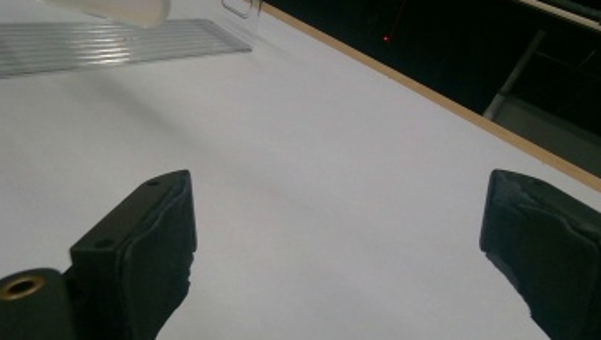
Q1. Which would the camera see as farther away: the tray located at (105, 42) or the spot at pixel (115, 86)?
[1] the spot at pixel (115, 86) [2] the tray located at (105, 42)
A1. 2

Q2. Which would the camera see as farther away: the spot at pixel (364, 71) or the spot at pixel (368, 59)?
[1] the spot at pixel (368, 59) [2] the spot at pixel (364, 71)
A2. 1

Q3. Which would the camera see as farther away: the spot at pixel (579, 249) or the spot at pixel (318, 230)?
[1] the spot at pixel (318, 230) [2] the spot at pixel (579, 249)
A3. 1

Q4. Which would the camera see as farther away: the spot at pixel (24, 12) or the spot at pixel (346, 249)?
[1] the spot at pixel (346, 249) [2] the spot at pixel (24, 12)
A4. 2

